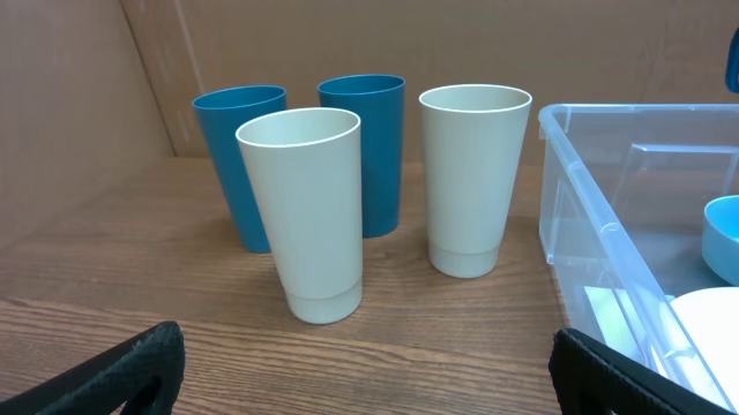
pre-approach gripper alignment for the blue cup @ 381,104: right by 0.4 inches / up by 0.2 inches
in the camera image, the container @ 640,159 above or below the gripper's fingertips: above
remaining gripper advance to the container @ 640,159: 11.4 inches
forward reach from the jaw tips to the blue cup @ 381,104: 11.4 inches
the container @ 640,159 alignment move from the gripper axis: right by 10.8 inches / down by 1.9 inches
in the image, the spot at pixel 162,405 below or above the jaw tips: below
